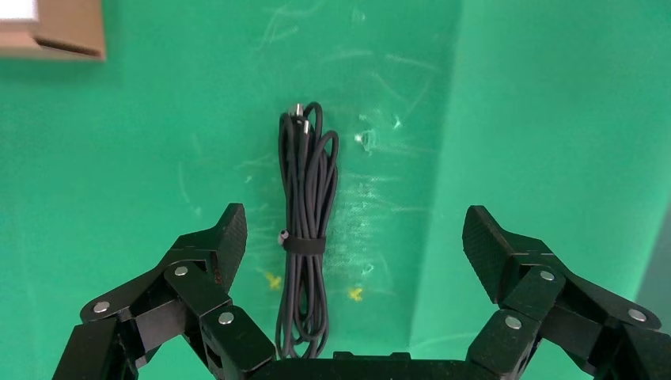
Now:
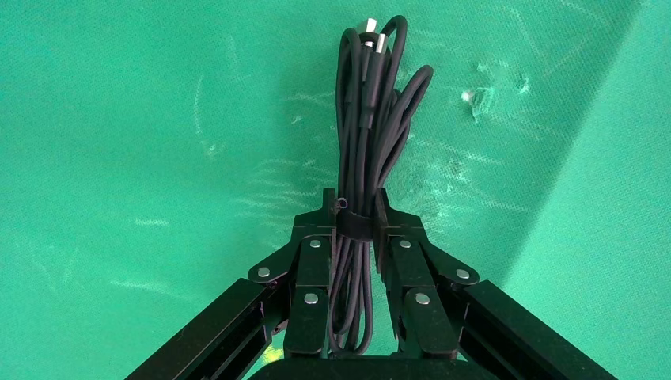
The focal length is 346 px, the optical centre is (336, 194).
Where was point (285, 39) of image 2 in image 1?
[228, 128]
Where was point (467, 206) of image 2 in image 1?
[380, 213]
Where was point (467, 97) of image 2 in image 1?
[359, 139]
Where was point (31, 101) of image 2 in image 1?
[75, 203]
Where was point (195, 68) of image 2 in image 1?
[174, 159]
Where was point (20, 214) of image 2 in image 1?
[80, 280]
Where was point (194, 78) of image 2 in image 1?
[175, 166]
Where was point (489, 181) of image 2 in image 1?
[391, 193]
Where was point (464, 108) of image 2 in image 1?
[359, 146]
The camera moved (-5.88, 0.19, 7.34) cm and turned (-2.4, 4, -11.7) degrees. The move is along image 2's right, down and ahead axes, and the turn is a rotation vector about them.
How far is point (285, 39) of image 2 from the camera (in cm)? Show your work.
Same point in image 1: (228, 128)
Lens distortion: small
Without the rotation = (228, 128) rotated by (2.4, -4, 11.7) degrees = (218, 87)
Parallax in x = 218 − 285 = -67 px
Pixels from centre = 218 − 336 = -118 px
Depth = (focal length × move right − pixels from centre × move ahead) / parallax = (346 × (-5.88) − (-118) × 7.34) / (-67) = (-2034.48 − (-866.12)) / (-67) = -1168.36 / (-67) = 17.4 cm
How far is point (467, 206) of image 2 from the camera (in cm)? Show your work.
Same point in image 1: (380, 213)
Lens distortion: small
Without the rotation = (380, 213) rotated by (2.4, -4, 11.7) degrees = (352, 205)
Parallax in x = 352 − 467 = -115 px
Pixels from centre = 352 − 336 = 16 px
Depth = (focal length × move right − pixels from centre × move ahead) / parallax = (346 × (-5.88) − 16 × 7.34) / (-115) = (-2034.48 − 117.44) / (-115) = -2151.92 / (-115) = 18.7 cm
